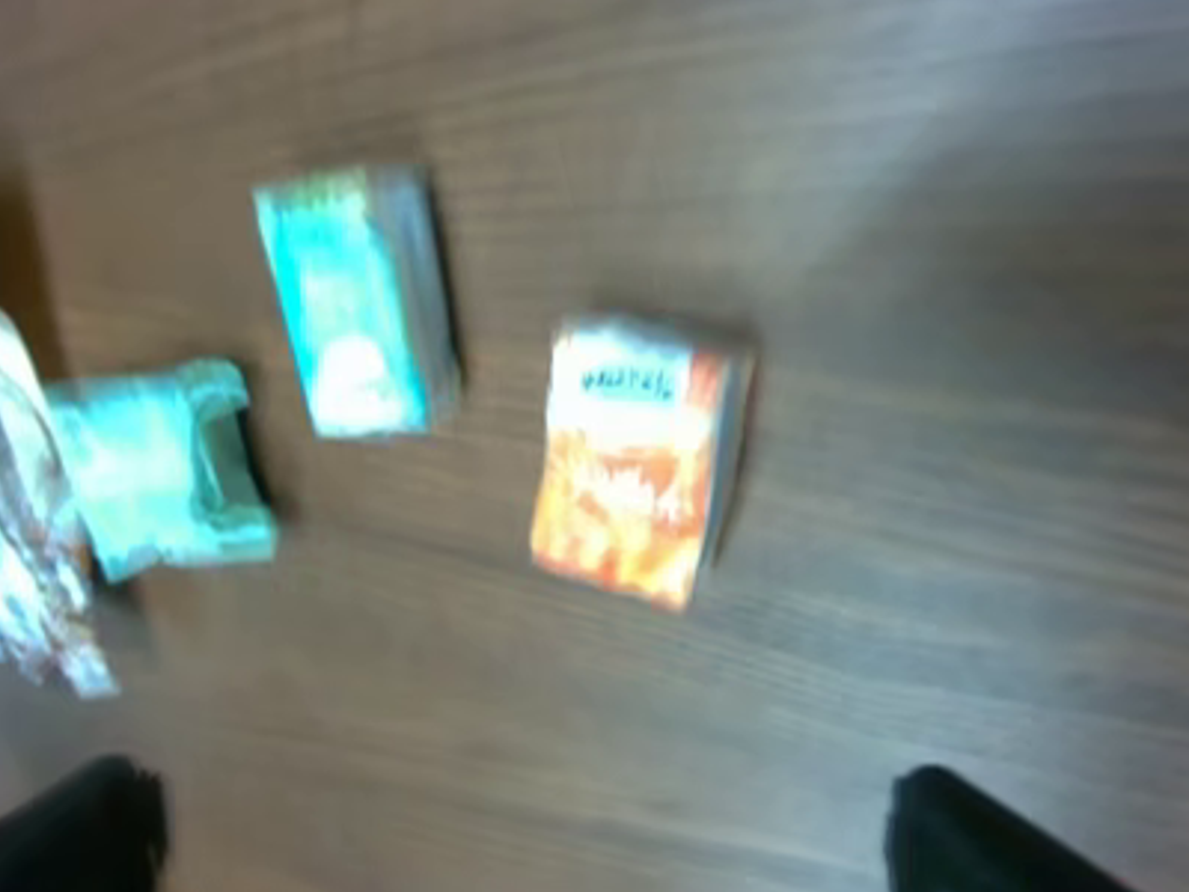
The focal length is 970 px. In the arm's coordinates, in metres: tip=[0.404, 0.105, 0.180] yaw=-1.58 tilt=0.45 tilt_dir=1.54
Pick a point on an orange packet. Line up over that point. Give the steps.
Orange packet: at (646, 382)
Going straight down, the gripper lands at: (870, 329)
Gap right in the image ≈ -0.052 m
Gap up in the image ≈ -0.014 m
Image right, in the arm's axes = (cos(yaw), sin(yaw)) = (cos(-1.58), sin(-1.58)) = (-0.009, -1.000)
Image up, in the arm's axes = (-sin(yaw), cos(yaw)) = (1.000, -0.009)
Move = gap right × image right + gap up × image up = -0.052 × (-0.009, -1.000) + (-0.014) × (1.000, -0.009) = (-0.014, 0.052) m
Target = tip + move = (0.404, 0.105) + (-0.014, 0.052) = (0.390, 0.157) m
Distance to move = √((-0.014)² + 0.052²) = 0.054 m
Lined up before the move (within 0.02 m)? 0.054 ≥ 0.02, so no
